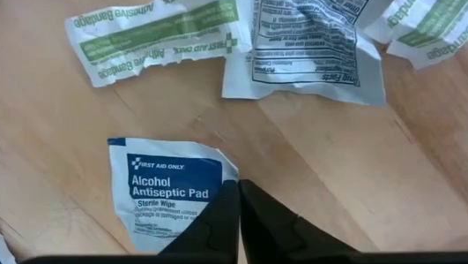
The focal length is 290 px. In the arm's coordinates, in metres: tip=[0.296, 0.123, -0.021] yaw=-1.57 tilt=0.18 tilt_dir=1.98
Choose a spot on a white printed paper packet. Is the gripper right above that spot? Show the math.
White printed paper packet: pixel (434, 18)
Where the gripper would land: (245, 184)
Error right in the picture: about 0.051 m
Error up in the picture: about 0.062 m
Picture right, in the arm's axes = (cos(yaw), sin(yaw)) = (cos(-1.57), sin(-1.57)) = (0.001, -1.000)
Picture up, in the arm's axes = (-sin(yaw), cos(yaw)) = (1.000, 0.001)
Move = error right * picture right + error up * picture up = 0.051 * (0.001, -1.000) + 0.062 * (1.000, 0.001) = (0.062, -0.051) m
Target = tip + move = (0.296, 0.123) + (0.062, -0.051) = (0.358, 0.072) m
Distance to move = sqrt(0.062^2 + (-0.051)^2) = 0.080 m
Lined up (within 0.02 m)? 0.080 >= 0.02, so no
